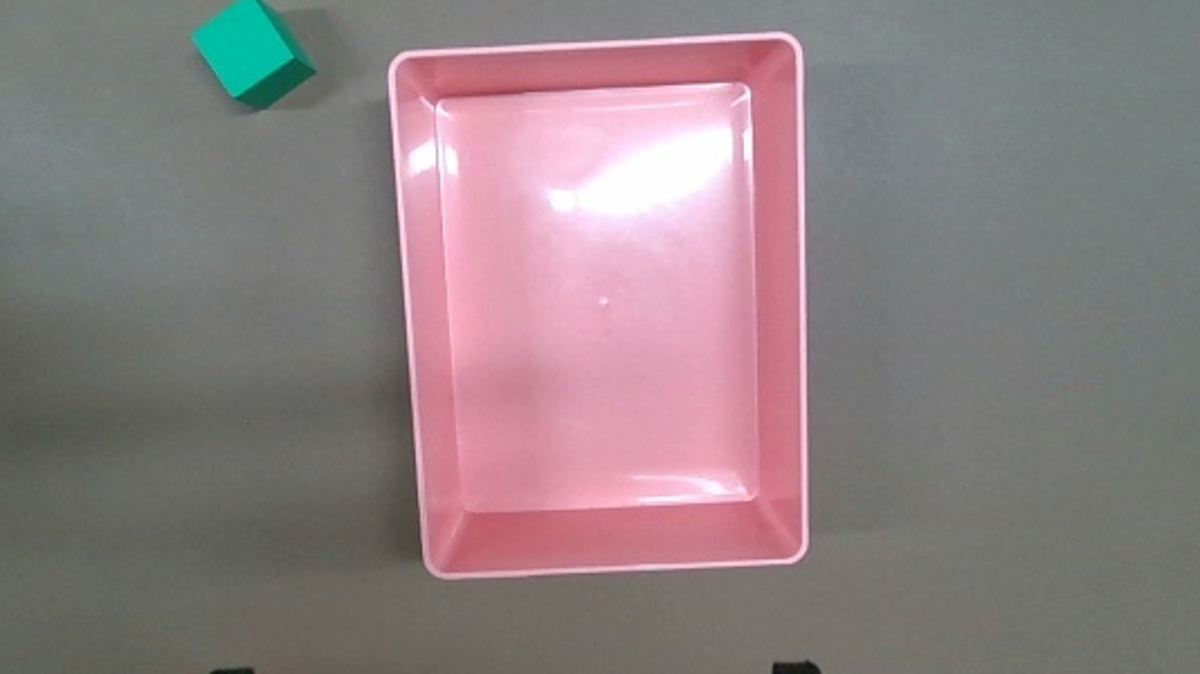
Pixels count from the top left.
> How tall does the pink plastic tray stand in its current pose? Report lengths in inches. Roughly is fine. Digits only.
3
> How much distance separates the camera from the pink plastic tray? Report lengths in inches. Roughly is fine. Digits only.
24
